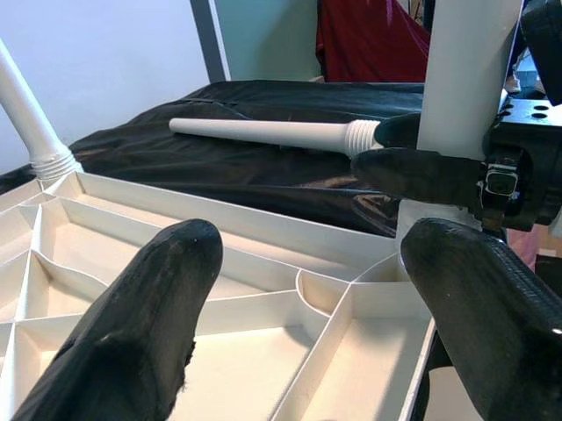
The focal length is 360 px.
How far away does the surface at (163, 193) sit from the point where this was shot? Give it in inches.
roughly 15.1 inches

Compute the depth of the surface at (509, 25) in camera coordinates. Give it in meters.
roughly 0.159 meters

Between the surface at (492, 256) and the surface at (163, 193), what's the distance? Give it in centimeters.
roughly 35.6 centimeters

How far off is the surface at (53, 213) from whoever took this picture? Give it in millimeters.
roughly 397 millimeters

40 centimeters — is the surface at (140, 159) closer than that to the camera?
no

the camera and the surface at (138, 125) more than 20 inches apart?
yes

